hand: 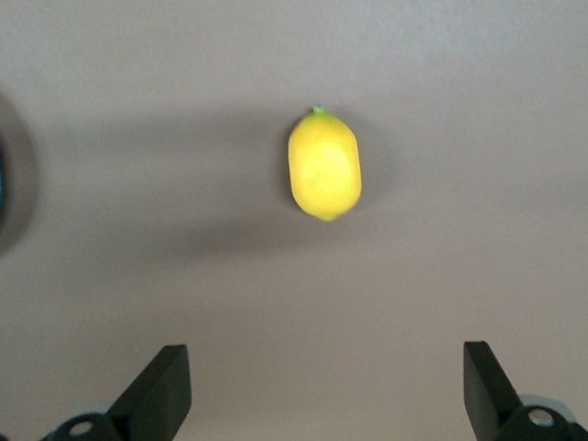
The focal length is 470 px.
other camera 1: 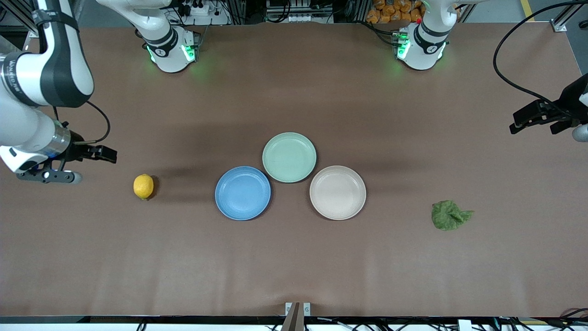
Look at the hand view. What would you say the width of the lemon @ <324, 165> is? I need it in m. 0.057 metres
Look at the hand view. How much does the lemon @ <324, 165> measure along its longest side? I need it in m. 0.094 metres
